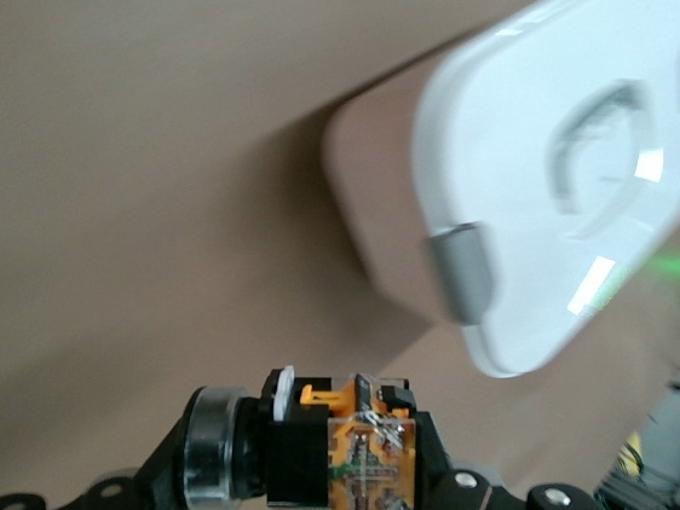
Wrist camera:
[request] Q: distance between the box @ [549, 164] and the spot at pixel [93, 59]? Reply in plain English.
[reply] I'd say 301 millimetres.
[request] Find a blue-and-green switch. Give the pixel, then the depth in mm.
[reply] This photo doesn't show any blue-and-green switch.
